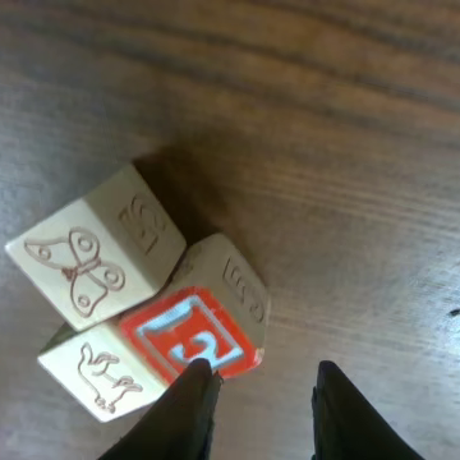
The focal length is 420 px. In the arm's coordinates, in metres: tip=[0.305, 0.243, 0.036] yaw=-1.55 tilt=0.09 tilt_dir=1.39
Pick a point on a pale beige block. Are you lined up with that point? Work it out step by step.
Pale beige block: pixel (215, 268)
Spot straight below the gripper: (268, 313)
Gap right in the image ≈ -0.015 m
Gap up in the image ≈ 0.013 m
Image right, in the arm's axes = (cos(yaw), sin(yaw)) = (cos(-1.55), sin(-1.55)) = (0.021, -1.000)
Image up, in the arm's axes = (-sin(yaw), cos(yaw)) = (1.000, 0.021)
Move = gap right * image right + gap up * image up = -0.015 * (0.021, -1.000) + 0.013 * (1.000, 0.021) = (0.013, 0.015) m
Target = tip + move = (0.305, 0.243) + (0.013, 0.015) = (0.318, 0.258) m
Length of the move = sqrt(0.013^2 + 0.015^2) = 0.01985 m
Lined up (within 0.02 m)? 0.01985 < 0.02, so yes
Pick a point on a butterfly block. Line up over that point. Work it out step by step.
Butterfly block: pixel (99, 254)
Spot straight below the gripper: (268, 313)
Gap right in the image ≈ -0.041 m
Gap up in the image ≈ 0.023 m
Image right, in the arm's axes = (cos(yaw), sin(yaw)) = (cos(-1.55), sin(-1.55)) = (0.021, -1.000)
Image up, in the arm's axes = (-sin(yaw), cos(yaw)) = (1.000, 0.021)
Move = gap right * image right + gap up * image up = -0.041 * (0.021, -1.000) + 0.023 * (1.000, 0.021) = (0.022, 0.041) m
Target = tip + move = (0.305, 0.243) + (0.022, 0.041) = (0.327, 0.284) m
Length of the move = sqrt(0.022^2 + 0.041^2) = 0.047 m
Already lined up (within 0.02 m)? 0.047 >= 0.02, so no
